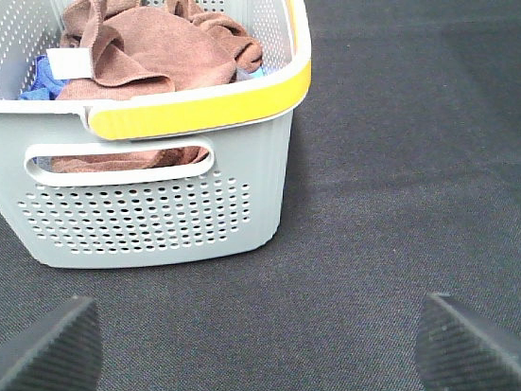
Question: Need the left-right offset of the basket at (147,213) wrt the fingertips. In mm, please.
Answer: 81 left

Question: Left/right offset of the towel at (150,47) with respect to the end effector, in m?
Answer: 0.109 left

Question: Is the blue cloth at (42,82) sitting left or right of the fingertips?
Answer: left

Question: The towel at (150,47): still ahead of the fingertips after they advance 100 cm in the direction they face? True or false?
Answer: false

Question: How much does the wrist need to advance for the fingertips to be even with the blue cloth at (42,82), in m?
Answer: 0.387

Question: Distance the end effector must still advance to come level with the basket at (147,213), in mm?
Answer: 228

